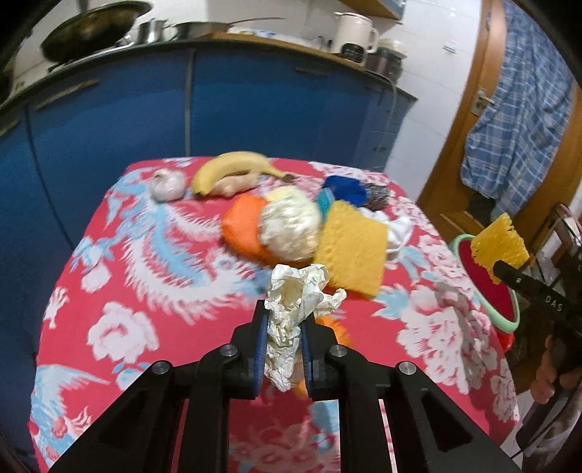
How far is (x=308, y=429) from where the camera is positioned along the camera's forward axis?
124 millimetres

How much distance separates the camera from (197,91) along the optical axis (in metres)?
0.389

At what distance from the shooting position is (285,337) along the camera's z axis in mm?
105

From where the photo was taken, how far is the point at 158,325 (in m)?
0.161

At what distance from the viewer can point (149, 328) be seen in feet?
0.514

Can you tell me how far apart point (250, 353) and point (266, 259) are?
14.5 centimetres

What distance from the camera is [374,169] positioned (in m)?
1.217

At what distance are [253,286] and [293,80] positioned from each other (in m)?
0.604

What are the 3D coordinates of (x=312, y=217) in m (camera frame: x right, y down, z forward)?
(0.022, -0.027, 0.191)

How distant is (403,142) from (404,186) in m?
0.293

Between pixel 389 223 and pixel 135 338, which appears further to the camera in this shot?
pixel 389 223

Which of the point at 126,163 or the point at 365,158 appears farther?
the point at 365,158

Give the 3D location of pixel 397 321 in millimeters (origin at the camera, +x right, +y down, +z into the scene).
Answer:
(115, 75, 203)

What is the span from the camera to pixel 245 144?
584mm

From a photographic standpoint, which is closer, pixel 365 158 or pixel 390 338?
pixel 390 338

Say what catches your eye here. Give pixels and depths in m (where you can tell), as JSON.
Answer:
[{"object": "net", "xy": [498, 240]}, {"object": "red flowered tablecloth", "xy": [146, 273], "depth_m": 0.193}, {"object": "banana", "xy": [233, 169], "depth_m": 0.328}]

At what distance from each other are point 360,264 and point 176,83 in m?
0.502

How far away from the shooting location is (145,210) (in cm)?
25.6
